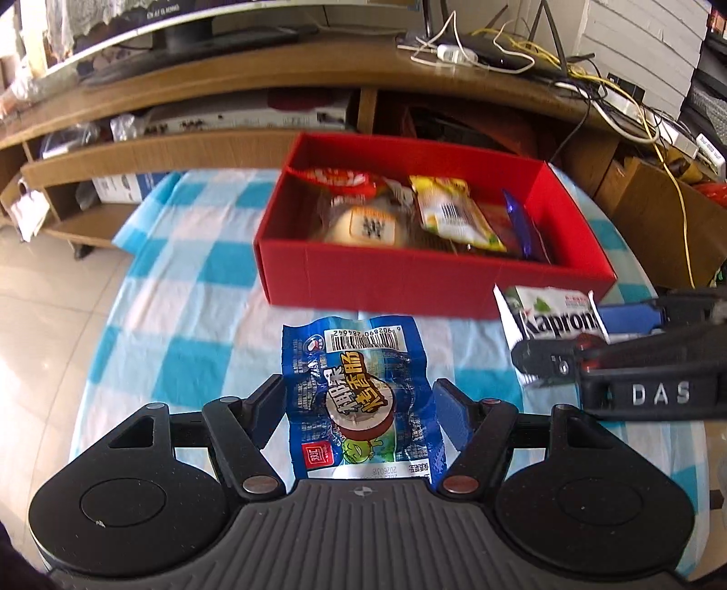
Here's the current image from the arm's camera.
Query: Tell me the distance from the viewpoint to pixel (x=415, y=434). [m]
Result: 0.137
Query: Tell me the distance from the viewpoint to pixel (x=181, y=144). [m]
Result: 0.376
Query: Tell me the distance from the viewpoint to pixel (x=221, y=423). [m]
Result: 0.084
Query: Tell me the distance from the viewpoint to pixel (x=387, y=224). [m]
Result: 0.258
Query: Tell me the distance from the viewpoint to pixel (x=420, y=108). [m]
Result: 0.434
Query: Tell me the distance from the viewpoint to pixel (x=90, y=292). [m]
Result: 0.583
